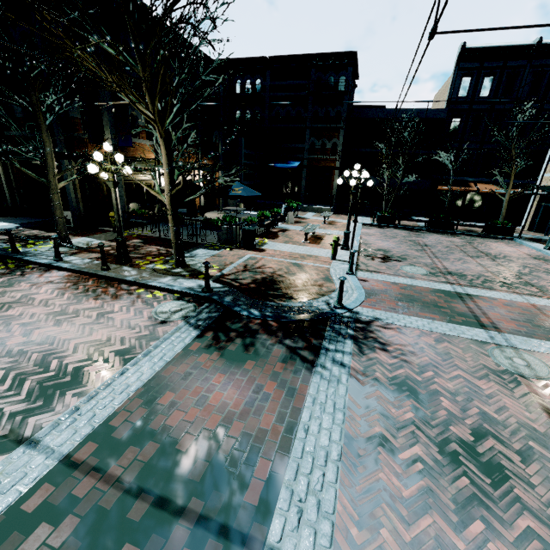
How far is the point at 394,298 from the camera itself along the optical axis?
8.13 metres

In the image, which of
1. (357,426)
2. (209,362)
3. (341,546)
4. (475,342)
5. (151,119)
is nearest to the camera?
(341,546)

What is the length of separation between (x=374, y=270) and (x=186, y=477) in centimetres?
923

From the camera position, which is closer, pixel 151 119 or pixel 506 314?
pixel 151 119

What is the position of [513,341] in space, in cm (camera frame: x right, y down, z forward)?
(542, 151, 625)

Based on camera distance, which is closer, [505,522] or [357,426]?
[505,522]

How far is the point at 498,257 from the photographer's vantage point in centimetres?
1362

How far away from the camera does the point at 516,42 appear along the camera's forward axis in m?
21.3

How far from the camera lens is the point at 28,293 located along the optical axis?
7148 millimetres

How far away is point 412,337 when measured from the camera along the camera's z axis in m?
6.20

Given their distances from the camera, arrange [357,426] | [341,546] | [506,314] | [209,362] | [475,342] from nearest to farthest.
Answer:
[341,546] → [357,426] → [209,362] → [475,342] → [506,314]

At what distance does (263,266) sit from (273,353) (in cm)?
483

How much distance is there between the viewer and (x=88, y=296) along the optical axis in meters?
7.20

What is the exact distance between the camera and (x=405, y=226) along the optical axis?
20203 millimetres

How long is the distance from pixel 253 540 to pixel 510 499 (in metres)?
2.89

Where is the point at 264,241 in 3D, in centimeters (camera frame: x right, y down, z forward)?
(-52, -166, 1344)

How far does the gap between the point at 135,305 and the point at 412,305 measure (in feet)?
24.4

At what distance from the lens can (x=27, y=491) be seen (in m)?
2.89

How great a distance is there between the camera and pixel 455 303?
316 inches

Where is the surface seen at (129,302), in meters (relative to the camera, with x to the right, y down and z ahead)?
(-3.72, 0.69, 7.02)

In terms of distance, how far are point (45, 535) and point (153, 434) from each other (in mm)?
1220

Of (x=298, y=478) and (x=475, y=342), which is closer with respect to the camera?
(x=298, y=478)

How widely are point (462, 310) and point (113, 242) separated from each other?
13.0m
